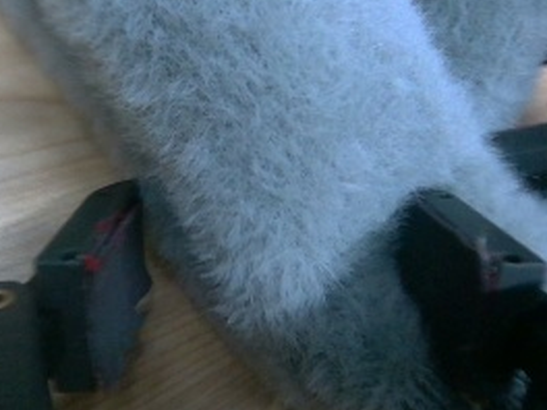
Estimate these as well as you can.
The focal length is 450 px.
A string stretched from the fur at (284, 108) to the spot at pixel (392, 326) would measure 5 cm.
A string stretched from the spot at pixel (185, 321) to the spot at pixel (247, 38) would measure 7 cm.
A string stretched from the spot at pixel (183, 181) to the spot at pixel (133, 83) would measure 2 cm.
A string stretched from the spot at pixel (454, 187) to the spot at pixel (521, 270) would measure 3 cm.
